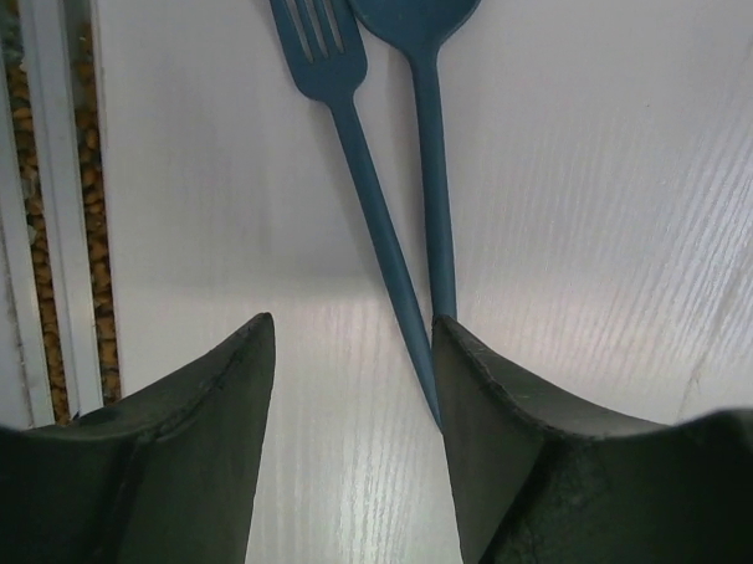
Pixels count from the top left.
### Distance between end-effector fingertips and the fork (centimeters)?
Distance from the fingertips to the fork: 8 cm.

